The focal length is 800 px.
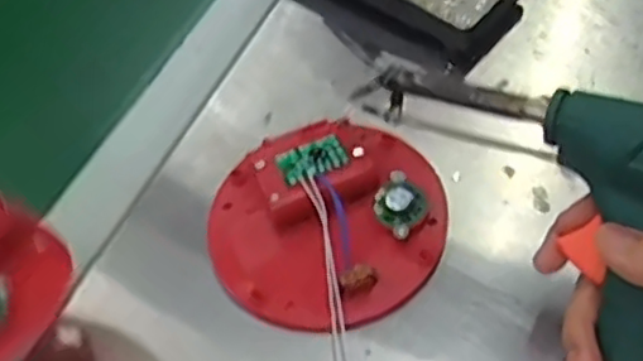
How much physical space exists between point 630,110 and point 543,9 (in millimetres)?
209

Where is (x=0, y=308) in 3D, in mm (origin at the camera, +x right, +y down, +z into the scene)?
(-119, 47, 331)

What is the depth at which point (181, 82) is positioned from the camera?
0.506 meters

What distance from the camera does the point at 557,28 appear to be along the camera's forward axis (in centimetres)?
50.0

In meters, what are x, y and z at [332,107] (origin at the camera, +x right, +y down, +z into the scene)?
(0.007, -0.043, 0.475)

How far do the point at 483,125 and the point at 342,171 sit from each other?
0.295ft

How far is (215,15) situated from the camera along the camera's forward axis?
21.40 inches

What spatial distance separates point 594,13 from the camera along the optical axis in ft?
1.644

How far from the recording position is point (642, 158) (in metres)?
0.304

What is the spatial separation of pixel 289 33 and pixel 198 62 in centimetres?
5.9

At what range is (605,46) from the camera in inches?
19.03

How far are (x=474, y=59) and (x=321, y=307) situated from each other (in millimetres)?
193

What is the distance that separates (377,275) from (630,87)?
0.200m

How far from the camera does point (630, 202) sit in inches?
12.28

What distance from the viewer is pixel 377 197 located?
1.392 ft

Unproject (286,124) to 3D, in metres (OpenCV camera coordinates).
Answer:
(-0.020, -0.033, 0.474)

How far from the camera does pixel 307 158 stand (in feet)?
1.407
